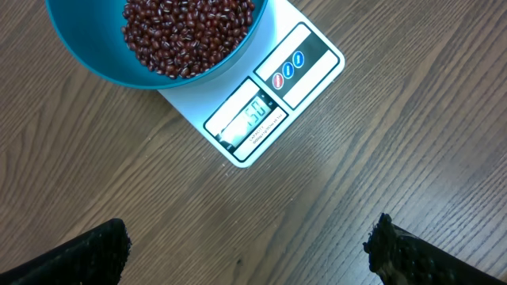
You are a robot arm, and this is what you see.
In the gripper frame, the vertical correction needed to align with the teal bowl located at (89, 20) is 7.1 centimetres up.
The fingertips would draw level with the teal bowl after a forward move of 16.8 centimetres.
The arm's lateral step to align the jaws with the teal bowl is 14.0 centimetres left.
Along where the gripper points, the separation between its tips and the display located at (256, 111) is 17.2 centimetres.
